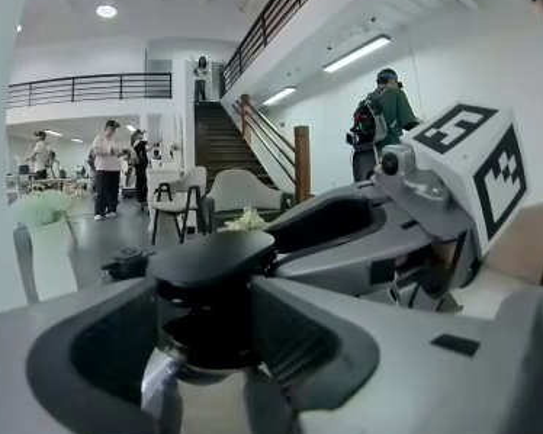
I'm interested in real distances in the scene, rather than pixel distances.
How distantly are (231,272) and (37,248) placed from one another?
17.95 inches

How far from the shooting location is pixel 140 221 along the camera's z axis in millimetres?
2789

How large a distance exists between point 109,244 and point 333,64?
380.4cm

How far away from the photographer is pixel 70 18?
271.8 centimetres

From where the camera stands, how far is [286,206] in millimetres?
1387

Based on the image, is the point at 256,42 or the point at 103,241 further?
the point at 256,42

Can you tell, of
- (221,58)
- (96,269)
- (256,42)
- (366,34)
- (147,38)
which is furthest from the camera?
(221,58)

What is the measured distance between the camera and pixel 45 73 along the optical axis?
2.998 metres

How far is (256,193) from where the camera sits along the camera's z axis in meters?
1.418

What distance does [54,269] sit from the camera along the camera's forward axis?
31.4cm

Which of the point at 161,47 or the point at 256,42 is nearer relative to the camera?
the point at 256,42

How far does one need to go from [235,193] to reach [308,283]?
1.282 meters

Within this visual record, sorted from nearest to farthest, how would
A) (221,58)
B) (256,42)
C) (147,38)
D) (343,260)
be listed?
(343,260), (256,42), (147,38), (221,58)

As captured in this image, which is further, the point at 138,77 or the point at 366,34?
the point at 138,77

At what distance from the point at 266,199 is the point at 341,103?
3.111 meters

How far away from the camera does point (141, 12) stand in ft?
12.091

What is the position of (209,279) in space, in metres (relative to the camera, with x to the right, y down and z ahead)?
(-0.029, 0.032, 0.106)

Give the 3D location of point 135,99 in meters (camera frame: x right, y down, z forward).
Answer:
(-3.541, -3.148, 4.548)

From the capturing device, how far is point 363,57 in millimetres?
2934

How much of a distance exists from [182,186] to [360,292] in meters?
2.170

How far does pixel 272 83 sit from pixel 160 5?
14.374 feet

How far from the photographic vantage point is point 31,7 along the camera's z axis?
1.705 meters

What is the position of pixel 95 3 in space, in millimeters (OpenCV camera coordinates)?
(-4399, -5764, 2855)
